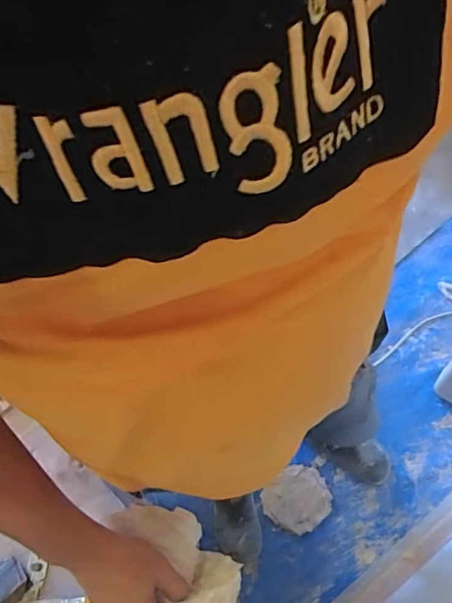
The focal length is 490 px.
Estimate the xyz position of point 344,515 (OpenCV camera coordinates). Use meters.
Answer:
(0.309, 0.558, 1.162)

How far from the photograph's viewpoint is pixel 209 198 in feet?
0.61

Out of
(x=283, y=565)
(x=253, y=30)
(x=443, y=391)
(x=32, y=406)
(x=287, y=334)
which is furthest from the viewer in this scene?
(x=443, y=391)

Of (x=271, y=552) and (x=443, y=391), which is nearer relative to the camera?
(x=271, y=552)

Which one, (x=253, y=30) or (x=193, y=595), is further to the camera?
(x=193, y=595)

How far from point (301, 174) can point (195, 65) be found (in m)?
0.05

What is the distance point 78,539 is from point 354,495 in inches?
37.40

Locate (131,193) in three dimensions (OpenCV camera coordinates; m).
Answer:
(-0.029, -0.031, 0.179)

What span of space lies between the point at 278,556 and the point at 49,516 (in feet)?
2.95

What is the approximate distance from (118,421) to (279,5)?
9.37 inches

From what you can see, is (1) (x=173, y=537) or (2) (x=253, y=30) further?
(1) (x=173, y=537)

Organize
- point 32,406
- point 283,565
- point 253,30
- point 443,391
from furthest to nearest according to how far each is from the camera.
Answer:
point 443,391 → point 283,565 → point 32,406 → point 253,30

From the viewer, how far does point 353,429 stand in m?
0.73

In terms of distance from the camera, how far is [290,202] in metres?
0.20

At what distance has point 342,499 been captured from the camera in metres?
1.18

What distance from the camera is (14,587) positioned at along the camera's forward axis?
0.62 metres

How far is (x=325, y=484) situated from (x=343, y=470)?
61 millimetres

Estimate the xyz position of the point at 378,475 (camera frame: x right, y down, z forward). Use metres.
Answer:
(0.404, 0.457, 1.187)

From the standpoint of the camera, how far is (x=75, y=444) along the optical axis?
0.39 meters

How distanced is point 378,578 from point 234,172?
1190 mm

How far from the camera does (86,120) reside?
16.2cm

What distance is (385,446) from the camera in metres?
1.23

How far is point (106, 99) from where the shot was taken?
0.16 m
